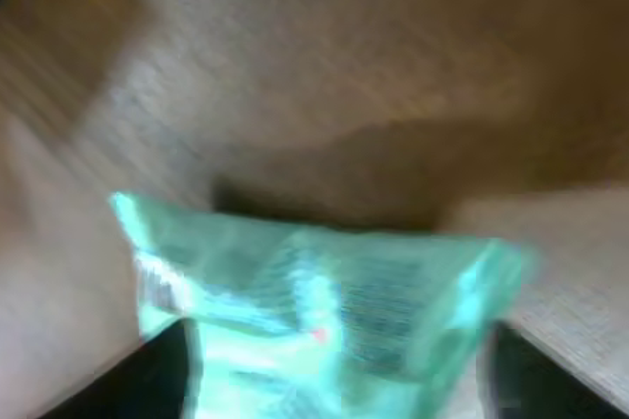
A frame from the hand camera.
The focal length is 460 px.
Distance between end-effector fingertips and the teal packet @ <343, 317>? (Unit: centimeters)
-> 1.4 centimeters.
